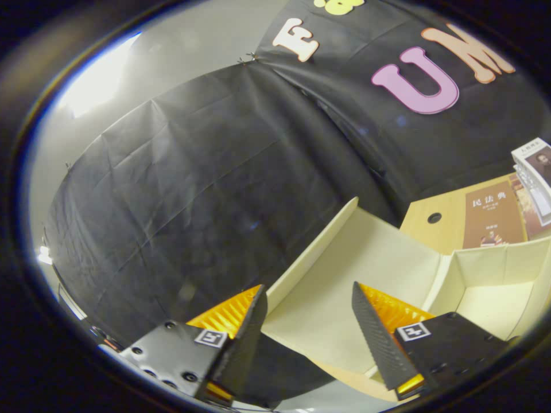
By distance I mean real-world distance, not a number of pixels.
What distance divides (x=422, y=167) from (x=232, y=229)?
83.1cm

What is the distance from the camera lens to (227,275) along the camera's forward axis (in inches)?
25.11

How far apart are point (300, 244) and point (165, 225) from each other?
1.754 ft

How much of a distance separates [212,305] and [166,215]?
42.2 cm

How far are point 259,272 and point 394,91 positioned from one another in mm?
972

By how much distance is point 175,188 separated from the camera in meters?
0.66

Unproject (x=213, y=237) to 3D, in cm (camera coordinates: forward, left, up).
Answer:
(65.6, 23.1, -12.7)

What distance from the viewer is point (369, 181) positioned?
763mm

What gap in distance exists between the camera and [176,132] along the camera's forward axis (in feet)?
2.28

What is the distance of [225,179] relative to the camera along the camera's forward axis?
69.9cm

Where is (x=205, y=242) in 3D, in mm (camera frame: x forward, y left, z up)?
(648, 262, -145)

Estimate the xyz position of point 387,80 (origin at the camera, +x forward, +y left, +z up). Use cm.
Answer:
(47.6, -40.1, 58.7)

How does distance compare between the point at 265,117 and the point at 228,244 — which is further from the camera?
the point at 265,117

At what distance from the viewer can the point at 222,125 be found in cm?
73.4

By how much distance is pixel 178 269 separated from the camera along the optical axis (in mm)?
611

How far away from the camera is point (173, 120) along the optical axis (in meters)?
0.70

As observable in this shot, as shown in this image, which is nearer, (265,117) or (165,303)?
(165,303)

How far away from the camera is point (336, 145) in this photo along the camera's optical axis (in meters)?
0.77

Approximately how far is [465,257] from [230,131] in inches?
34.70

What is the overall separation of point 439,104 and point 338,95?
1.511 feet
